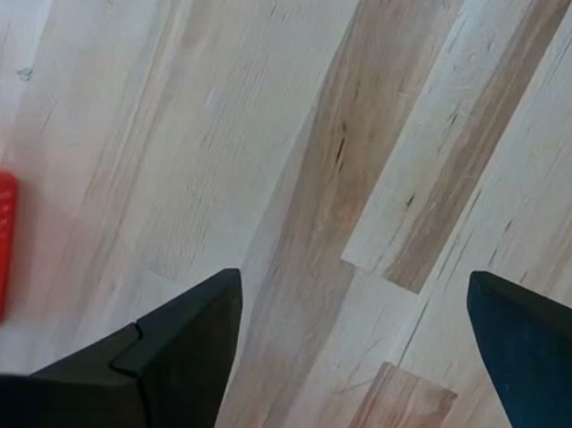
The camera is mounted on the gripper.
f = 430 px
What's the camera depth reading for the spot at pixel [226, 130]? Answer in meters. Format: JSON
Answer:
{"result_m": 0.212}
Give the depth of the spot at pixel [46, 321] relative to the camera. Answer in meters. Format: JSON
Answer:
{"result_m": 0.238}
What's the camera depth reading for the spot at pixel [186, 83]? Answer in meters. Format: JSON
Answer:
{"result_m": 0.212}
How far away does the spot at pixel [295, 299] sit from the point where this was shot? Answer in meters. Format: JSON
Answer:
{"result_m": 0.219}
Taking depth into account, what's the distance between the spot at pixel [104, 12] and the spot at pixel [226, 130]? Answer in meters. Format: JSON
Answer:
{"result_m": 0.081}
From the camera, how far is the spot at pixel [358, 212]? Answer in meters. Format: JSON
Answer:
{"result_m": 0.209}
